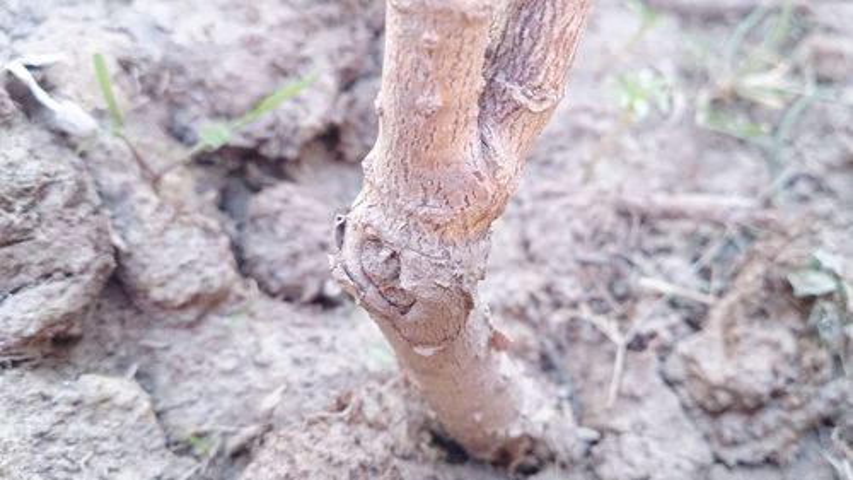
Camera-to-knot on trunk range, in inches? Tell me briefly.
Depth: 9.1 inches.
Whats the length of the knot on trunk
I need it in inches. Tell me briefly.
Probably 1.2 inches.
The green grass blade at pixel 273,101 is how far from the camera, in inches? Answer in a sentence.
The camera is 11.6 inches from the green grass blade at pixel 273,101.
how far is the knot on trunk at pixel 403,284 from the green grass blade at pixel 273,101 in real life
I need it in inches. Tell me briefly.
Approximately 3.2 inches.
